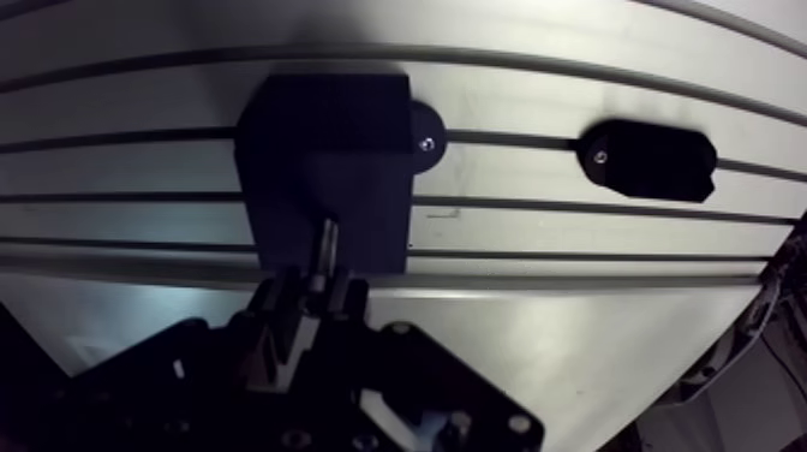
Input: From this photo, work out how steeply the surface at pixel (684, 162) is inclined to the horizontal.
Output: 70 deg
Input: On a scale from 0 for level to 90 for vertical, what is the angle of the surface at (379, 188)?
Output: 2 deg
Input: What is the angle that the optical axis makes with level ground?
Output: 45 deg
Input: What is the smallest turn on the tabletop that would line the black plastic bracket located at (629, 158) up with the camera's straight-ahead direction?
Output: 81 deg
